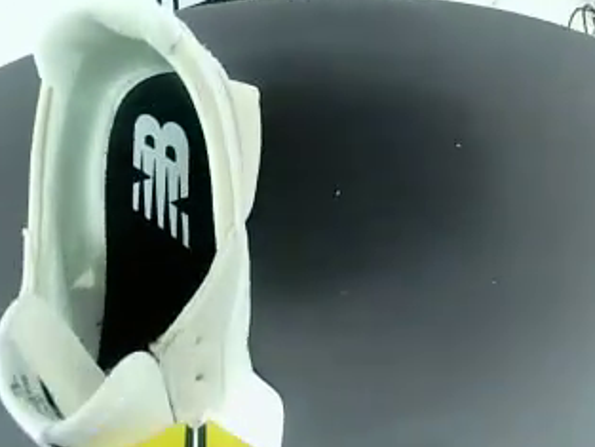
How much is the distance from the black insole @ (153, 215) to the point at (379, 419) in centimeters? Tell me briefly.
17.2 centimetres
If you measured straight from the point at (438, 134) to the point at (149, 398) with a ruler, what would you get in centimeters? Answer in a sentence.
They're about 20.5 centimetres apart.
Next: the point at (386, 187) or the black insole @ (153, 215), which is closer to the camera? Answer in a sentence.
Pretty sure it's the black insole @ (153, 215).
